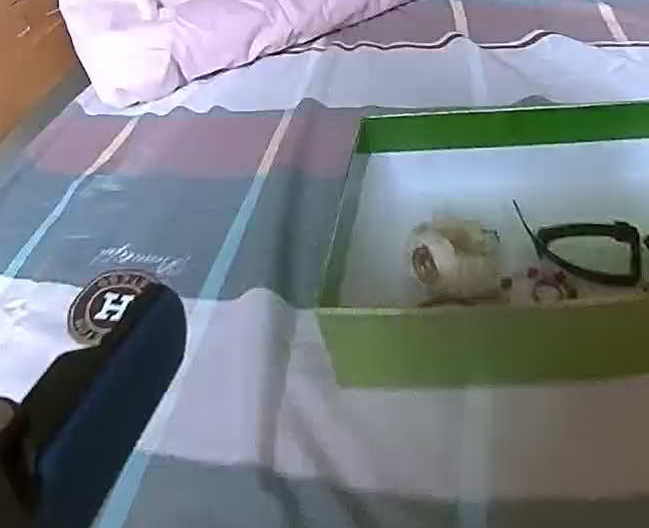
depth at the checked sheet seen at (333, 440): 353 mm
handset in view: no
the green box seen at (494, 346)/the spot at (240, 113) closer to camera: the green box seen at (494, 346)
